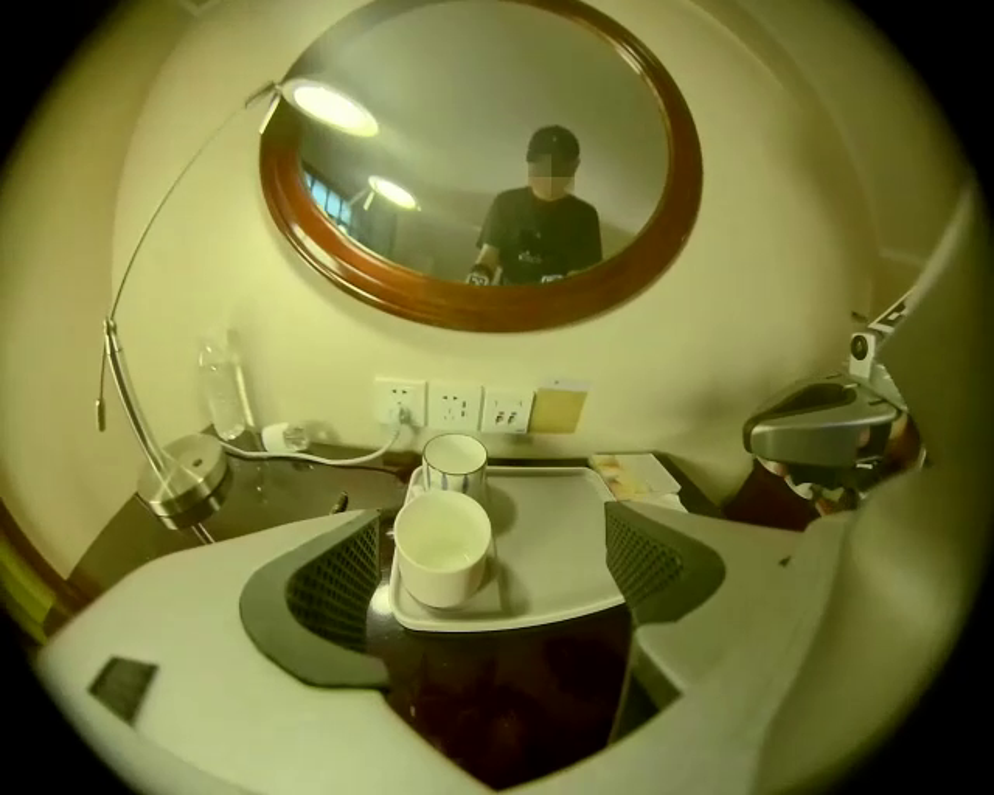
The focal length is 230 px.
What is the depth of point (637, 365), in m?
0.426
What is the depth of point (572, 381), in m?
0.421
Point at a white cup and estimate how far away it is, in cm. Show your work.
Location: (454, 460)
Endpoints: (422, 466), (484, 469)
Apparent span = √((484 - 422)² + (469 - 466)²) = 62 px
Real span ≈ 6.9 cm
Distance from the camera = focal length × real span / apparent span = 230 × 6.9 / 62 = 25.6 cm
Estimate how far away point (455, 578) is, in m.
0.155
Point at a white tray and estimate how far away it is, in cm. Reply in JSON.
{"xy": [547, 567], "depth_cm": 24.2}
